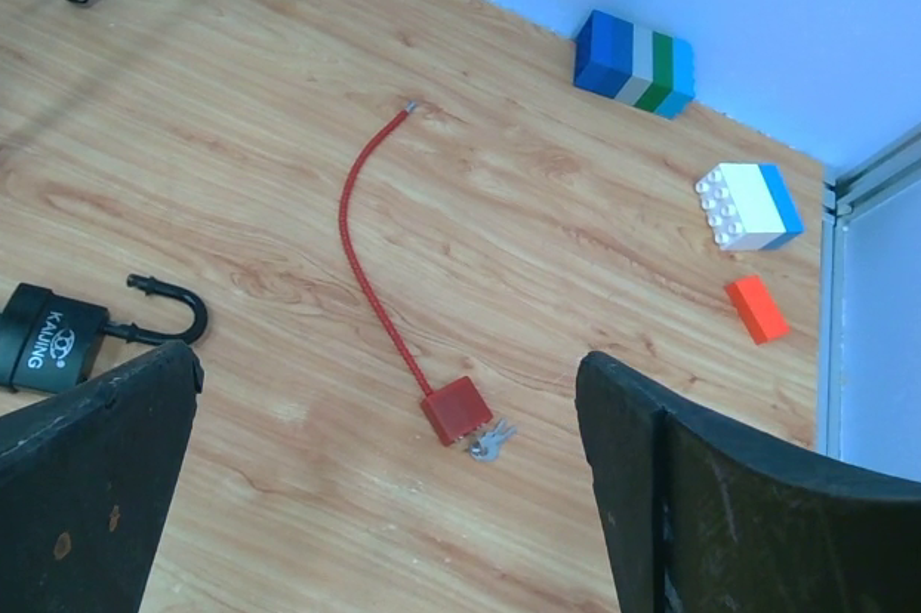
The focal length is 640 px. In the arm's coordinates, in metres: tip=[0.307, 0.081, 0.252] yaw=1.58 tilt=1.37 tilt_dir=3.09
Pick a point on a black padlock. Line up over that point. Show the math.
Black padlock: pixel (43, 336)
Spot straight below the gripper: (295, 505)
Offset right in the picture ≈ -0.140 m
Offset up in the picture ≈ 0.074 m
Picture right, in the arm's axes = (cos(yaw), sin(yaw)) = (cos(1.58), sin(1.58)) = (-0.009, 1.000)
Picture up, in the arm's axes = (-sin(yaw), cos(yaw)) = (-1.000, -0.009)
Move = offset right · picture right + offset up · picture up = -0.140 · (-0.009, 1.000) + 0.074 · (-1.000, -0.009) = (-0.073, -0.141) m
New position = tip + move = (0.307, 0.081) + (-0.073, -0.141) = (0.234, -0.060) m
Distance to move = √((-0.073)² + (-0.141)²) = 0.159 m
Already lined up (within 0.02 m)? 0.159 ≥ 0.02, so no
